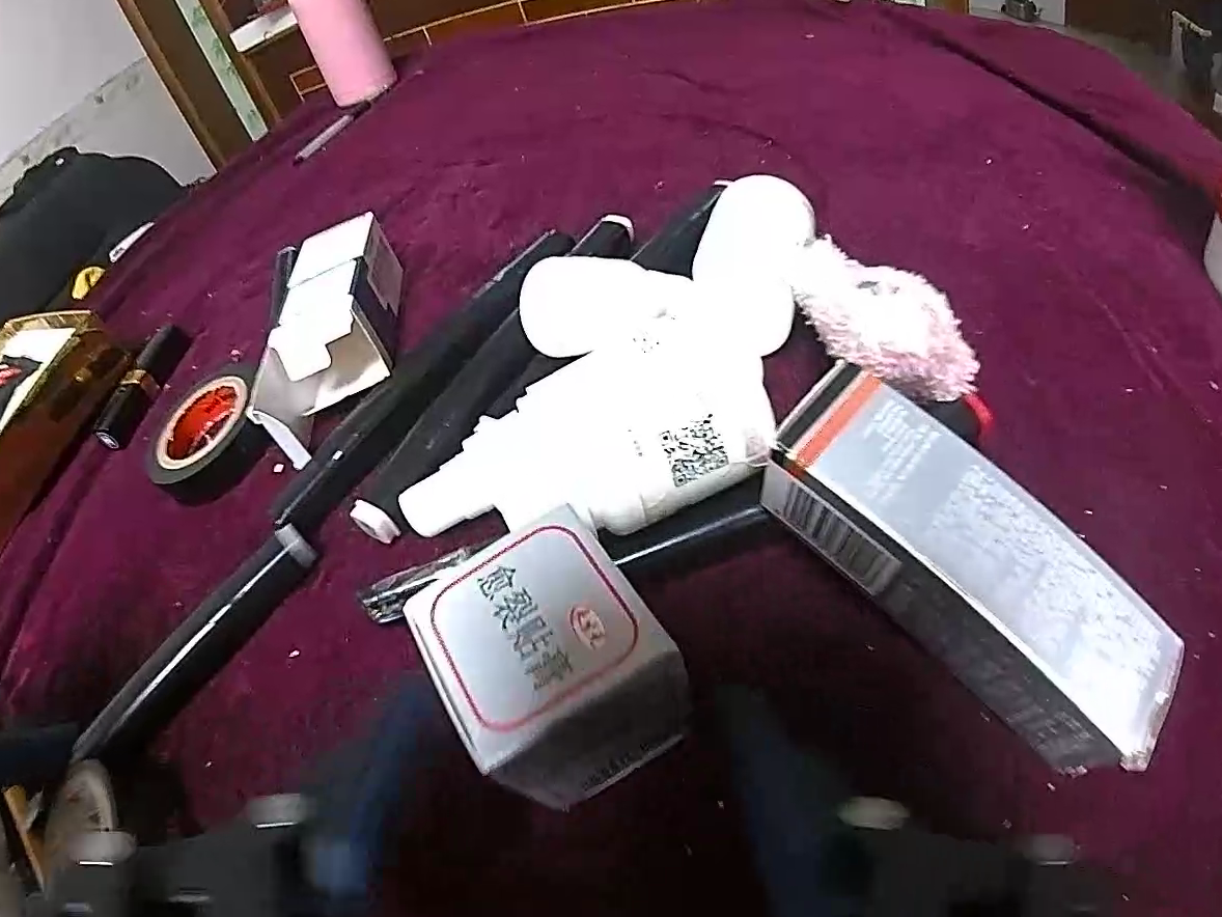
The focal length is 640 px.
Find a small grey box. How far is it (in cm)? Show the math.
Location: (542, 636)
Edges: (453, 726), (646, 605)
Size in the image = sqrt((646 - 453)^2 + (726 - 605)^2) = 228 px
Real size ≈ 3.5 cm
Distance = focal length * real size / size in the image = 640 * 3.5 / 228 = 9.8 cm
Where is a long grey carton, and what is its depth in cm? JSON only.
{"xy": [967, 574], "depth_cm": 9.5}
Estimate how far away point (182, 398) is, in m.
0.235
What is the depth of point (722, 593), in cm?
14.4
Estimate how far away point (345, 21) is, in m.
0.429
